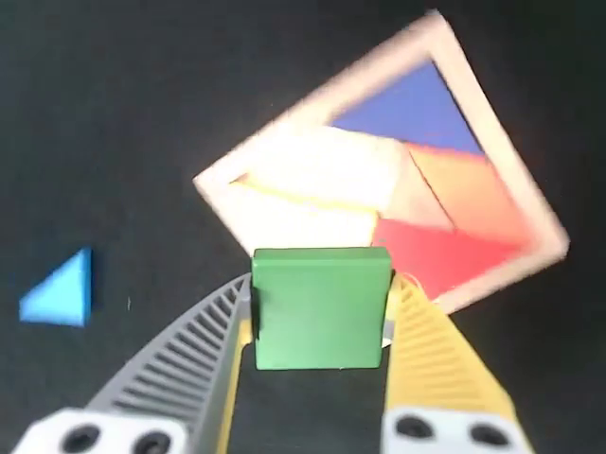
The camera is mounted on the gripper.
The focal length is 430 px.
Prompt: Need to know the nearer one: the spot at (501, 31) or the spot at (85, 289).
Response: The spot at (501, 31)

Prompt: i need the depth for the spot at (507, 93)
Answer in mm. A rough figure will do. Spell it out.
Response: One hundred eighty millimetres

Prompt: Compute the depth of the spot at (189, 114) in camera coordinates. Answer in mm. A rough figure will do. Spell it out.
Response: One hundred eighty-nine millimetres

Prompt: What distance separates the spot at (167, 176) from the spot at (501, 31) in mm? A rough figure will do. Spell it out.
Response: One hundred fifty-four millimetres

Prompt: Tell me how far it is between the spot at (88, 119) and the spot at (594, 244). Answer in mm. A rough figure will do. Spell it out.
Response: Two hundred thirty-six millimetres

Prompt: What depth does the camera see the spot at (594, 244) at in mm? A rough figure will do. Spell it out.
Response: One hundred ninety-nine millimetres

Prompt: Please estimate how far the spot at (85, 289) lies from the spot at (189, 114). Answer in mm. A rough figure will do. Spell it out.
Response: One hundred millimetres

